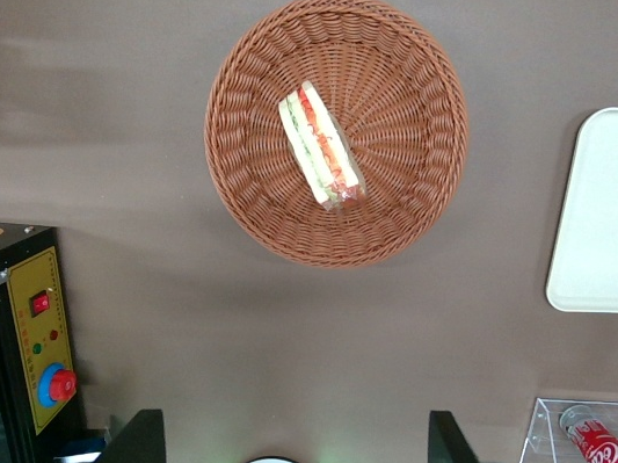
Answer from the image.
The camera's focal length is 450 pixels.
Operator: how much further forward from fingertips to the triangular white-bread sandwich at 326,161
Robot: 31.6 centimetres
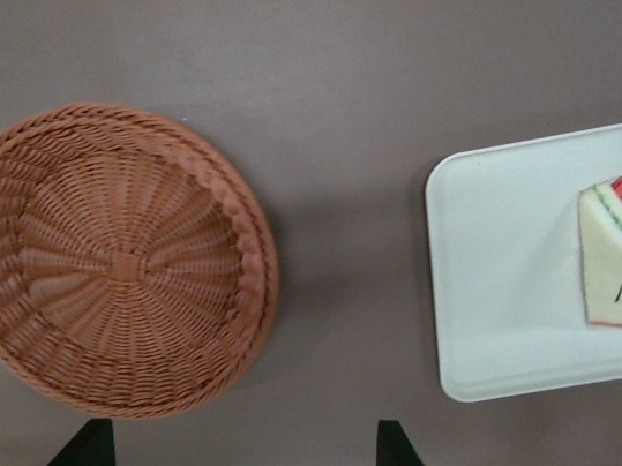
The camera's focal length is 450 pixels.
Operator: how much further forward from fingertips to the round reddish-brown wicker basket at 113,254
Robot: 28.2 centimetres
